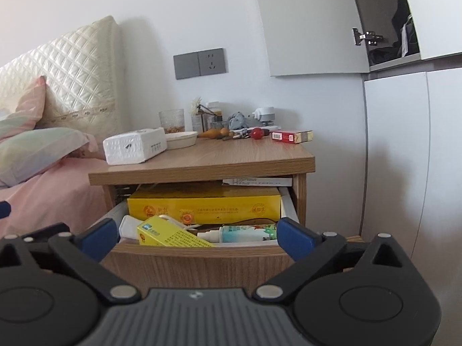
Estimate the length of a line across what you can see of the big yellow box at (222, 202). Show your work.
Actual size: about 27.7 cm
Opposite edges: (127, 208), (284, 199)
Size in the image = sqrt((284 - 127)^2 + (208 - 199)^2) = 157 px
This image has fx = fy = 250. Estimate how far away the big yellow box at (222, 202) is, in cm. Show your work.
Distance = focal length * actual size / size in the image = 250 * 27.7 / 157 = 44.1 cm
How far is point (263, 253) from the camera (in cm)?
18.4
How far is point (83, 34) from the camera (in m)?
0.736
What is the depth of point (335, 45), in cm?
64.9
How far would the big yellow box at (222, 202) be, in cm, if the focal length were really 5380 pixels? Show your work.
Distance = focal length * actual size / size in the image = 5380 * 27.7 / 157 = 949.2 cm
